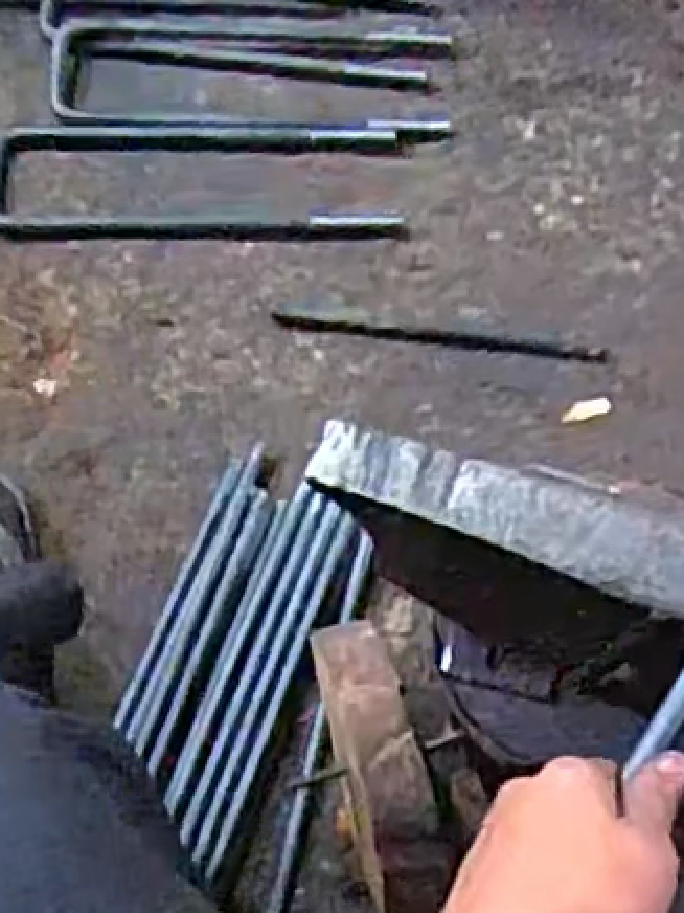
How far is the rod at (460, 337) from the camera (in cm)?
100.2
